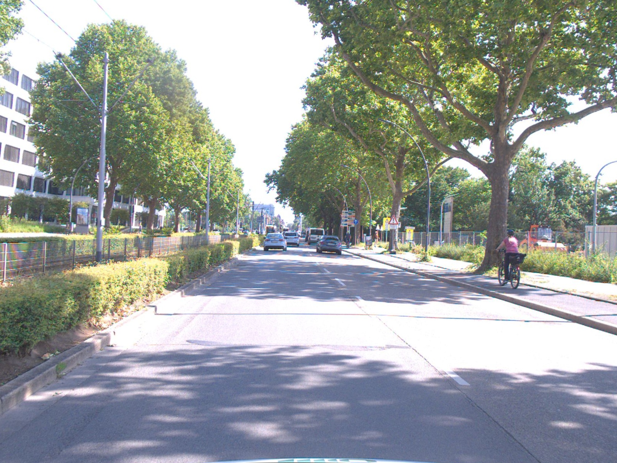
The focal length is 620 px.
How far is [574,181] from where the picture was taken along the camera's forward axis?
77.4 meters

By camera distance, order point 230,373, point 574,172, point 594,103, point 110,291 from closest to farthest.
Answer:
point 230,373 < point 110,291 < point 594,103 < point 574,172

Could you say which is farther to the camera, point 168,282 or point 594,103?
point 594,103

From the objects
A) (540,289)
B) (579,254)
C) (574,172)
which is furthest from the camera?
(574,172)

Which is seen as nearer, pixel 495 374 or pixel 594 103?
pixel 495 374

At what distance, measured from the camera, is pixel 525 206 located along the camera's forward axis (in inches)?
2916

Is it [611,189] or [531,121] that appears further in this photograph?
[611,189]

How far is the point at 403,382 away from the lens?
262 inches

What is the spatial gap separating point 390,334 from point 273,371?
347 centimetres

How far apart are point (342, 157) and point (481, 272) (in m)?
44.4

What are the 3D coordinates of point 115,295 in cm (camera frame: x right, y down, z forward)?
(-296, 94, 949)

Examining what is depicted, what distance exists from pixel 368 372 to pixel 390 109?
35.8 metres

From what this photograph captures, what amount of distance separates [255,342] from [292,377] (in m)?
2.11

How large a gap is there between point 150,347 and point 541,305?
34.1 ft

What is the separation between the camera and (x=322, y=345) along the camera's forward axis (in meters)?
8.78

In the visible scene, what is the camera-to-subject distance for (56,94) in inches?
2704

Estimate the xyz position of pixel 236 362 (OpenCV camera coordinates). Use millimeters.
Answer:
(-861, 1499, 7469)

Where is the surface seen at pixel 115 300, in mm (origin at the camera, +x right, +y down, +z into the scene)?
(-2968, 1013, 9487)

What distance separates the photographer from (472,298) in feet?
57.1

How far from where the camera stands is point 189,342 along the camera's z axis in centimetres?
882

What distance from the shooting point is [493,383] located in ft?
22.7

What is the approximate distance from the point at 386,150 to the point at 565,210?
36.7 m

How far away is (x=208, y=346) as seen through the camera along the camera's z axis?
333 inches
